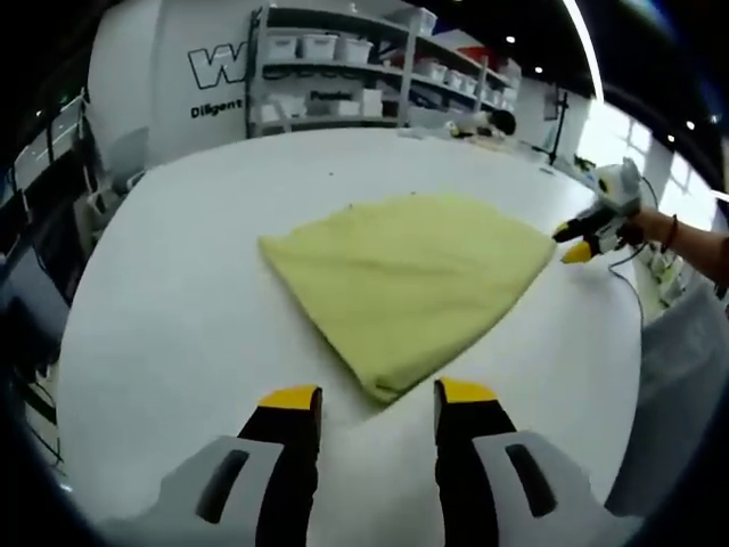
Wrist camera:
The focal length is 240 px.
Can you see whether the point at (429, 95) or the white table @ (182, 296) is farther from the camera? the point at (429, 95)
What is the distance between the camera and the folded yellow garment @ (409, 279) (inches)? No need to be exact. approximately 9 inches
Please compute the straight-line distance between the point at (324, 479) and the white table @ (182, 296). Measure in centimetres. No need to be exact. approximately 19 centimetres
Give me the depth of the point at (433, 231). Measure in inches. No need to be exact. approximately 11 inches
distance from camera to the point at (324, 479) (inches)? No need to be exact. approximately 4 inches
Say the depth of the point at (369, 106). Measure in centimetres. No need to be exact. approximately 203 centimetres
